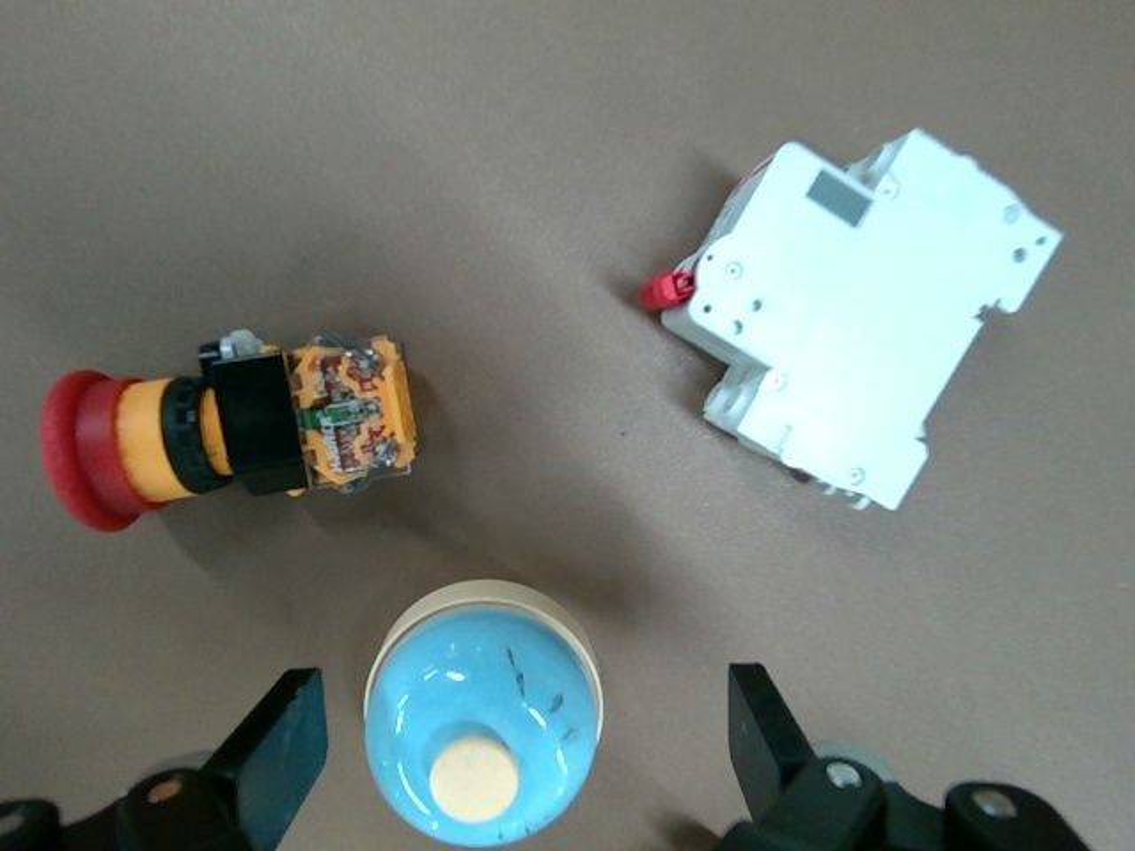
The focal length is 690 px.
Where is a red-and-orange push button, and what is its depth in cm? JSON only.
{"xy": [222, 429], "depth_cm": 15.2}
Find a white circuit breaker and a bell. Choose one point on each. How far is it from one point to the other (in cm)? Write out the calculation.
White circuit breaker: pixel (864, 314), depth ≈ 15.2 cm
Bell: pixel (483, 727), depth ≈ 15.5 cm
Difference in the image plane ≈ 12.7 cm
Depth difference = 15.5 − 15.2 = 0.3 cm
Distance = √(difference in the image plane² + depth difference²) = √(12.7² + 0.3²) = 12.7 cm
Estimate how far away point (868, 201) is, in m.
0.15
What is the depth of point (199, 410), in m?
0.15
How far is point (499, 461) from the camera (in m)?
0.19
